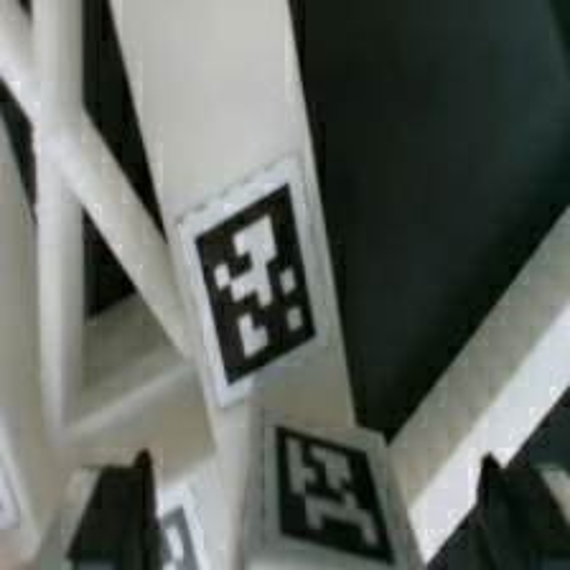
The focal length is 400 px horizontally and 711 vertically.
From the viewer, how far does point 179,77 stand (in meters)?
0.074

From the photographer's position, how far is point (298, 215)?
80mm

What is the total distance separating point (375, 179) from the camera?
0.179 m

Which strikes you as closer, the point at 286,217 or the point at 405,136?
the point at 286,217

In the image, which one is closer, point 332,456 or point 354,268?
point 332,456

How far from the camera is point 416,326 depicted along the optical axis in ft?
0.636

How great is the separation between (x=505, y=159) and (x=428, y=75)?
0.142 feet

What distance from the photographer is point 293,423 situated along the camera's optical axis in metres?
0.086

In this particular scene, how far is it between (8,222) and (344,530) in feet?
0.269

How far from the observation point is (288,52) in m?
0.074

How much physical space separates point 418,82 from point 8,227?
0.150 metres

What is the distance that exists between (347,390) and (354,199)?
10.0 cm

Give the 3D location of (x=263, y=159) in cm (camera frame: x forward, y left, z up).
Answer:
(7.8, 0.5, 1.3)

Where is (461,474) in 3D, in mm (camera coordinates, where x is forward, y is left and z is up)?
(172, -73, -46)

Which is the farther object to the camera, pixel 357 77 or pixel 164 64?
pixel 357 77

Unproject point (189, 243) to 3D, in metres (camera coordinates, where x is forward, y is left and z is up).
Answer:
(0.079, 0.020, 0.004)

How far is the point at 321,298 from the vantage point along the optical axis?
84 millimetres

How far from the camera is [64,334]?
9.2cm

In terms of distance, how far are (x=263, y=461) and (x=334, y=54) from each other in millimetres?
124

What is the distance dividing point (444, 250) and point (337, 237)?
0.167 feet

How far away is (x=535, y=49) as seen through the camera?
175 millimetres
